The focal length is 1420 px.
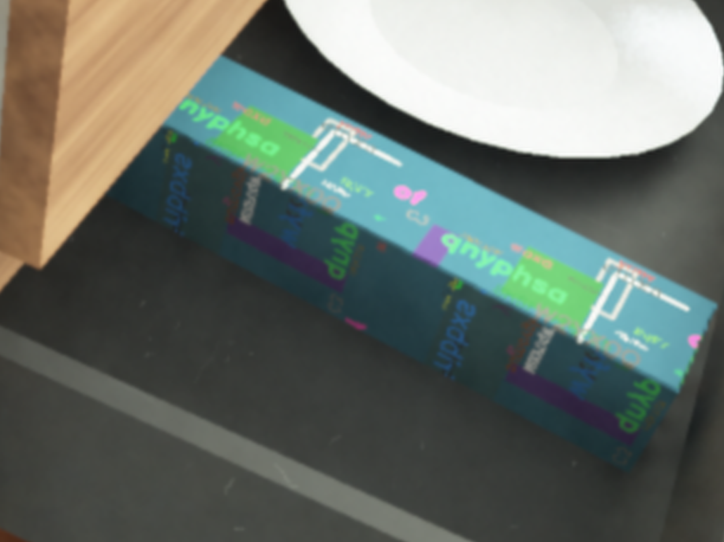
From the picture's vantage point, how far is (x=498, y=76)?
0.572 m

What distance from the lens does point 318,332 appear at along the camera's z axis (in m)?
0.454

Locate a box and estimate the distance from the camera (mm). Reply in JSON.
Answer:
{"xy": [422, 259], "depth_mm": 430}

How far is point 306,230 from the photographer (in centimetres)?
44.3

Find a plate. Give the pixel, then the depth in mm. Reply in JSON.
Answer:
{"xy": [505, 20], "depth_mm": 603}

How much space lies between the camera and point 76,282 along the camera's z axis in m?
0.444

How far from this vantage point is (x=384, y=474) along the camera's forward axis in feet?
1.376

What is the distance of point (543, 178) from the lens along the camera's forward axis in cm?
53.9

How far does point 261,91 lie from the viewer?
0.469 metres
